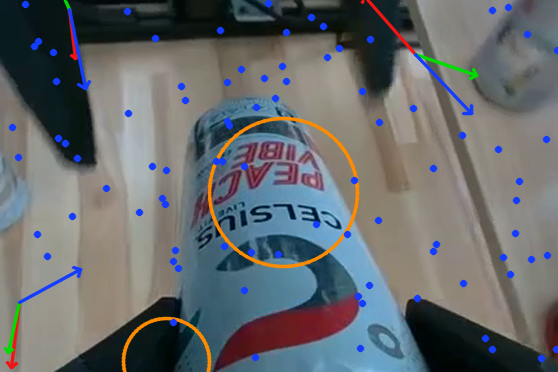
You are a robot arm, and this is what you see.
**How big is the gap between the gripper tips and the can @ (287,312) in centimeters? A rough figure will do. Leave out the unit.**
3

